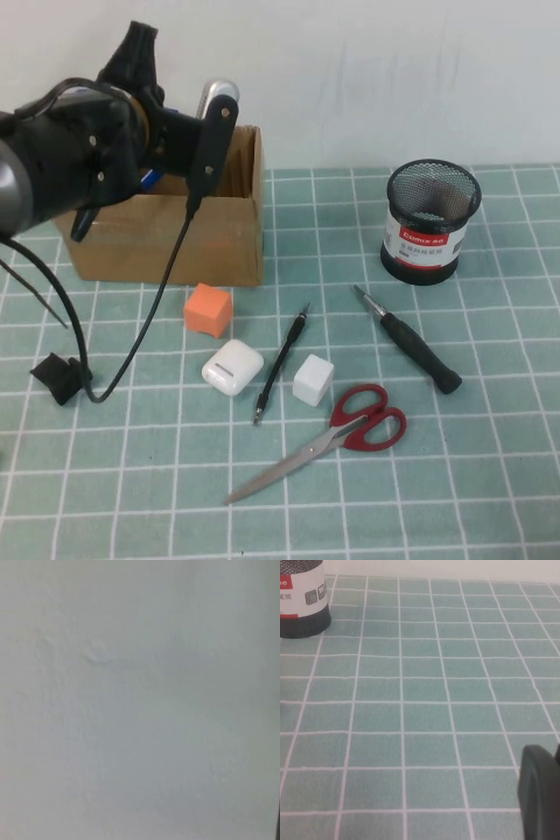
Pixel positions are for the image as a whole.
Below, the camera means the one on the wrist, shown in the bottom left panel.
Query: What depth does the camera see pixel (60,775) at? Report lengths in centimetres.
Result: approximately 22.9 cm
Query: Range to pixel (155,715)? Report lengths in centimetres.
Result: approximately 23.1 cm
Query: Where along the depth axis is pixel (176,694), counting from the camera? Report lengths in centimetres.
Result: approximately 23.2 cm
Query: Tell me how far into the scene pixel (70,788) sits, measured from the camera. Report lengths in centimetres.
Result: approximately 23.1 cm
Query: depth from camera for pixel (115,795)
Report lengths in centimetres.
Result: approximately 23.5 cm
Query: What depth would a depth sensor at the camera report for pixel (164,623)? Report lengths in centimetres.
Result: approximately 22.2 cm
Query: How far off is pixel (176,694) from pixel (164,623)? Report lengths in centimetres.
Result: approximately 3.6 cm
